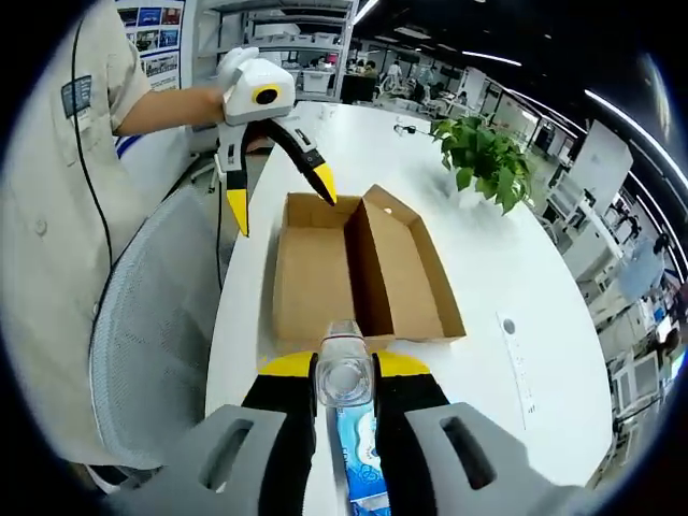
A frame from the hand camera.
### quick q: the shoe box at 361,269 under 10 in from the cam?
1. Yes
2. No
2

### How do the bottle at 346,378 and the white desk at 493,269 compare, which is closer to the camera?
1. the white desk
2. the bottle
2

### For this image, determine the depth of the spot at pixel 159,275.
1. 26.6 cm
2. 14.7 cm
1

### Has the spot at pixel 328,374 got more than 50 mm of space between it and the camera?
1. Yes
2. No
1

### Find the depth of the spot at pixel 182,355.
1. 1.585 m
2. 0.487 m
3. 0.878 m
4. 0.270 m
4

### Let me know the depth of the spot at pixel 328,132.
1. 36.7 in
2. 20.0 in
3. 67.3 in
1

